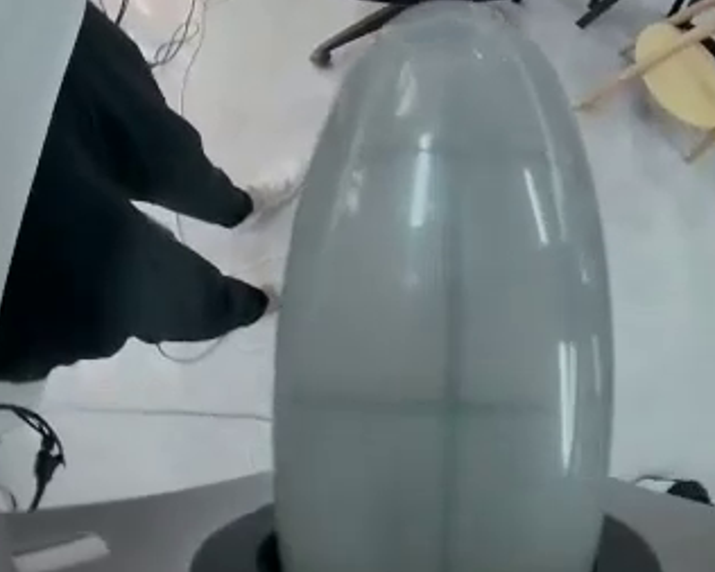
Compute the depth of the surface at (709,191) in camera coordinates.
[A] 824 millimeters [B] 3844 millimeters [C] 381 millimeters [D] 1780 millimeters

[A]

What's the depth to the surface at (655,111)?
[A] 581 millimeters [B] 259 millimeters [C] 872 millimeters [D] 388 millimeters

[C]

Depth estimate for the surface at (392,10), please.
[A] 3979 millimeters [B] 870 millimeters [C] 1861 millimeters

[B]

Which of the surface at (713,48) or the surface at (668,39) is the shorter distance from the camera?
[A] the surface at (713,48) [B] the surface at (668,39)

[B]

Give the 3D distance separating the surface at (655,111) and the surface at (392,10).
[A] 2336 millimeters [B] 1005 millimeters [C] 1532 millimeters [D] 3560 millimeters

[B]

